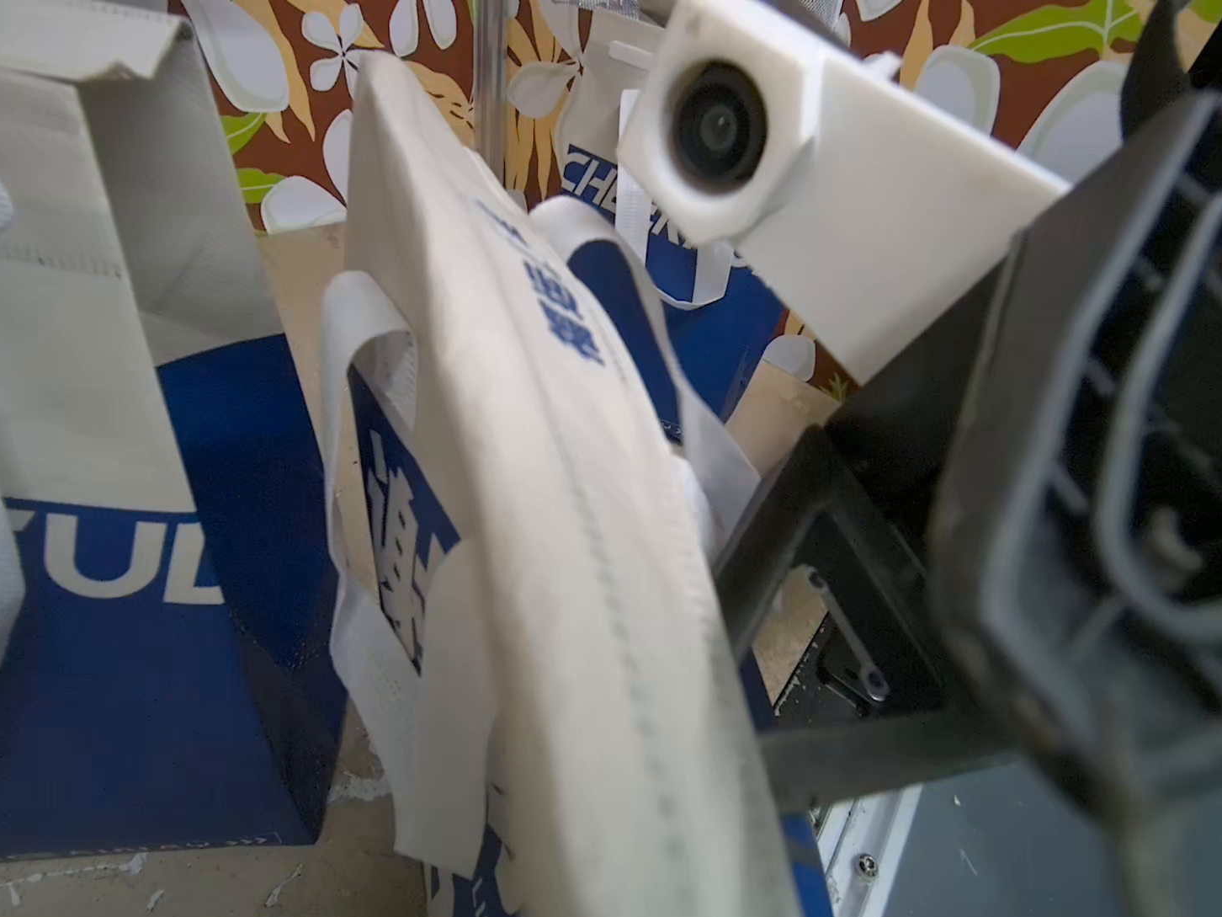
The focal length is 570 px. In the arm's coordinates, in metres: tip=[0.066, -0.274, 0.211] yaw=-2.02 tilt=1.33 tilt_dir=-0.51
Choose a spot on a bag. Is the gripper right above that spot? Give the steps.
Bag: pixel (71, 465)
Where the gripper would land: below the image
Gap right in the image: about -0.126 m
Gap up in the image: about 0.064 m
Image right, in the arm's axes = (cos(yaw), sin(yaw)) = (cos(-2.02), sin(-2.02)) = (-0.434, -0.901)
Image up, in the arm's axes = (-sin(yaw), cos(yaw)) = (0.901, -0.434)
Move = gap right * image right + gap up * image up = -0.126 * (-0.434, -0.901) + 0.064 * (0.901, -0.434) = (0.112, 0.086) m
New position = tip + move = (0.066, -0.274) + (0.112, 0.086) = (0.178, -0.188) m
Length of the move = sqrt(0.112^2 + 0.086^2) = 0.141 m
Lined up (within 0.02 m)? 0.141 >= 0.02, so no
